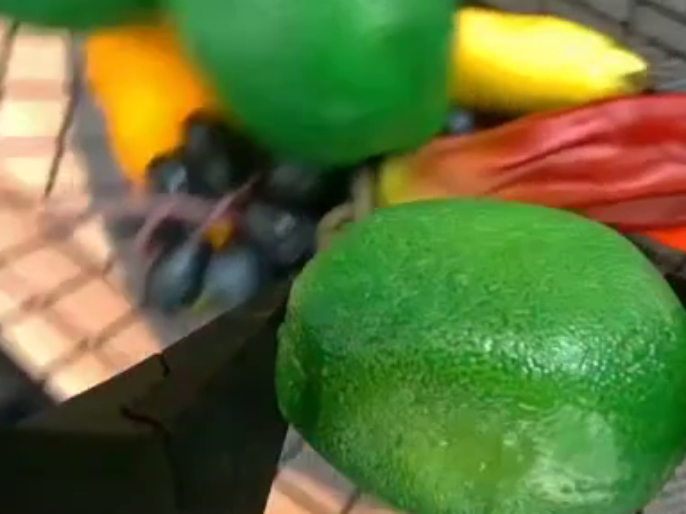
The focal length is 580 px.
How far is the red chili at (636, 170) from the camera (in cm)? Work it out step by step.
Actual span ≈ 3.6 cm
Edge pixels: (629, 97), (642, 230)
Apparent span = √((642 − 629)² + (230 − 97)²) = 134 px
Distance = focal length × actual span ÷ apparent span = 580 × 3.6 ÷ 134 = 15.6 cm
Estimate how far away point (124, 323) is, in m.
0.306
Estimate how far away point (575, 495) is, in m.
0.076
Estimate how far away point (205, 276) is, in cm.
16.8
